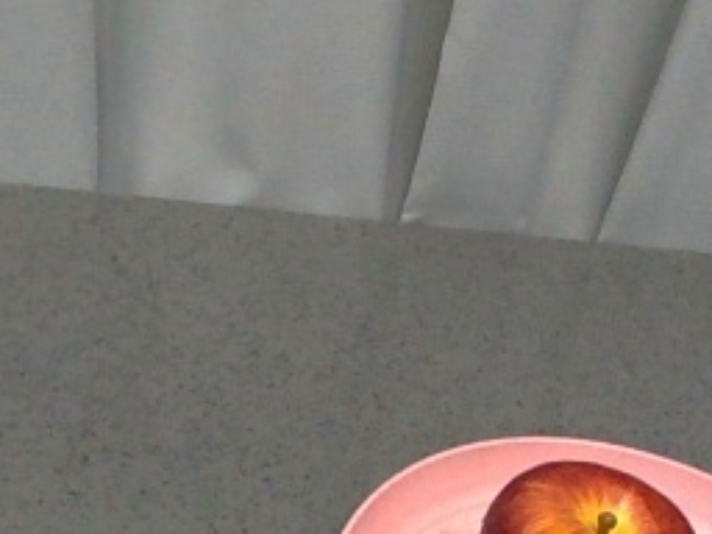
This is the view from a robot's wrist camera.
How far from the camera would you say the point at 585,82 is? 0.697 m
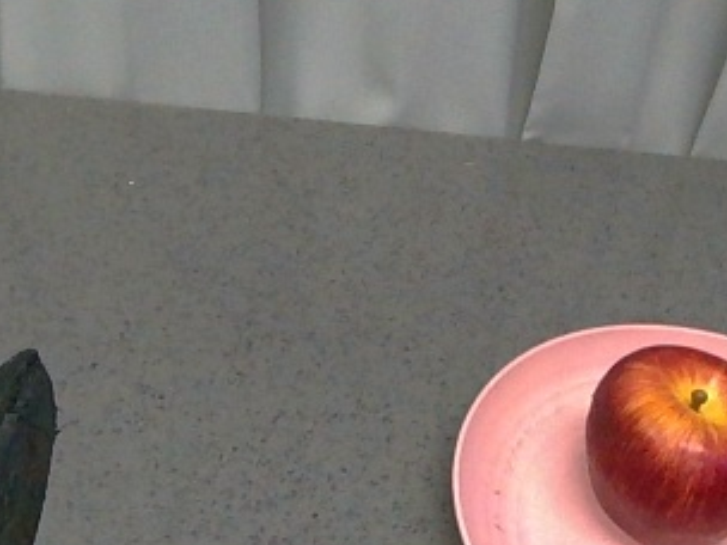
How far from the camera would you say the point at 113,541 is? 0.417 m
